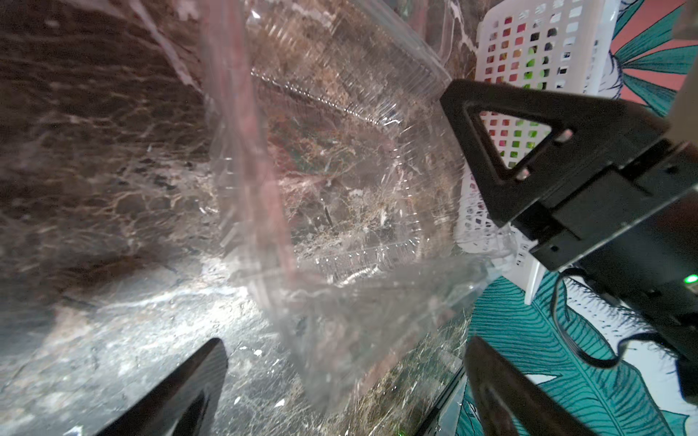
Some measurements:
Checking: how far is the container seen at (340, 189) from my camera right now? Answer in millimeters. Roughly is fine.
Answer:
180 millimetres.
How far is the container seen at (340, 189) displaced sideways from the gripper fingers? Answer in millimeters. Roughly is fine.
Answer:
2 millimetres left.
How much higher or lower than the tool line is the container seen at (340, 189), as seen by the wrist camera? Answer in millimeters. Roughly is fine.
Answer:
20 millimetres up.
